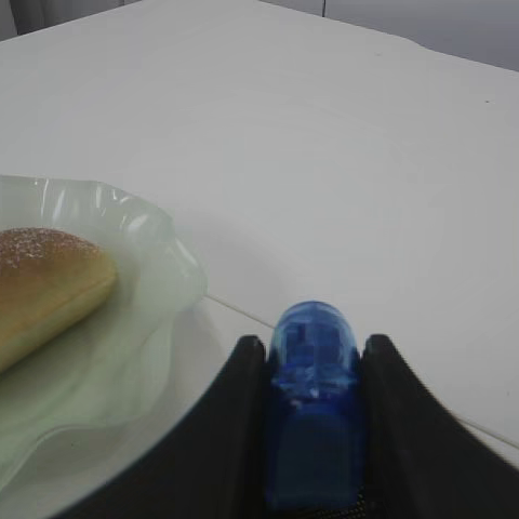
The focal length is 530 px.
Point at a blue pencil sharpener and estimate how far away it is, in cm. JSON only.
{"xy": [311, 408], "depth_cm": 9.5}
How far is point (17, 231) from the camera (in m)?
0.286
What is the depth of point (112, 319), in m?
0.323
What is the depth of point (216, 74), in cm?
65.2
